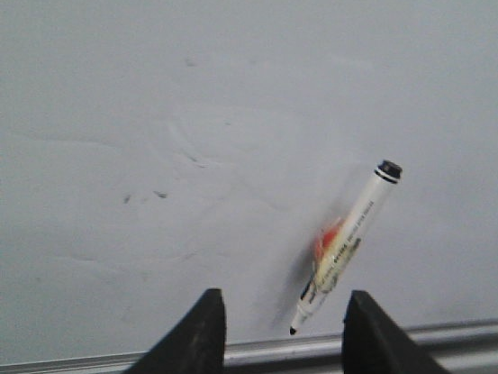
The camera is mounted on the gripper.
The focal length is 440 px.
alignment move for the whiteboard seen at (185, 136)?
A. right by 0.052 m, then up by 0.018 m
B. left by 0.052 m, then up by 0.018 m
B
How far laterally do the gripper fingers have to travel to be aligned with the marker pen?
A. left by 0.032 m
B. right by 0.032 m
B
Looking down the gripper's axis, how far ahead of the tips is the marker pen?
A. 0.282 m
B. 0.148 m
C. 0.041 m
D. 0.078 m
B
What distance along the pointing axis separates the jaws from the whiteboard?
A. 1.239 m
B. 0.590 m
C. 0.281 m
D. 0.133 m
D
